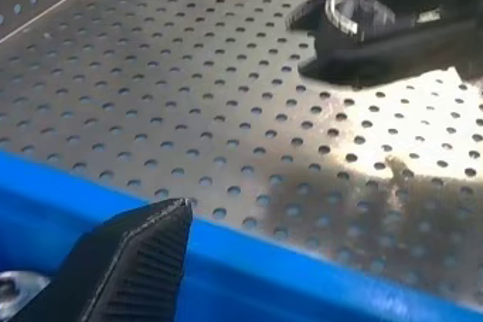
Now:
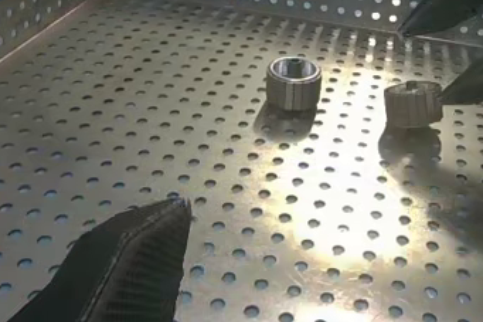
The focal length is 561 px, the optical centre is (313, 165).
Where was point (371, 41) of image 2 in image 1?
out of view
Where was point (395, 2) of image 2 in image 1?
out of view
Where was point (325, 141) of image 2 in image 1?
hidden
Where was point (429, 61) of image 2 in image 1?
out of view
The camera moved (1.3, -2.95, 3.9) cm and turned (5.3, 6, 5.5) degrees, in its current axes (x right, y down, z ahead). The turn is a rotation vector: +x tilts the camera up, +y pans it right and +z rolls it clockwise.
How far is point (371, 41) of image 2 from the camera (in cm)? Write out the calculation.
Same point in image 1: out of view, so can't triangulate
Depth ≈ 45.4 cm
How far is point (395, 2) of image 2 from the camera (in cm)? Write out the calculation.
Same point in image 1: out of view, so can't triangulate
Depth ≈ 46.8 cm
